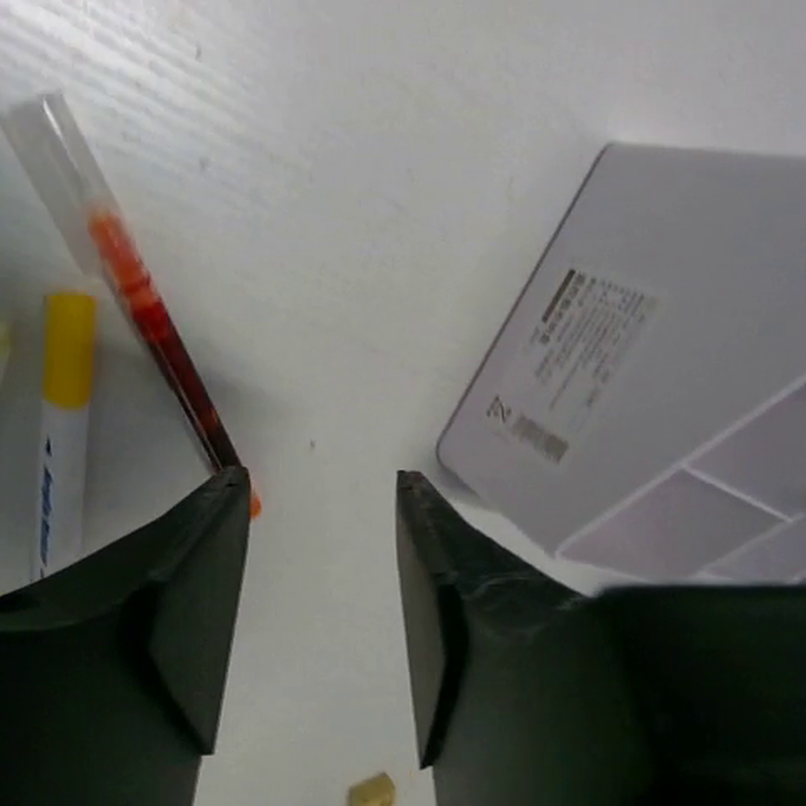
Side to side, the width of the yellow cap at (x=71, y=311) is about 0.012m.
The longest measurement of the yellow cap at (x=71, y=311) is around 0.032m.
From the lens, the yellow cap at (x=71, y=311) is about 0.175m away.
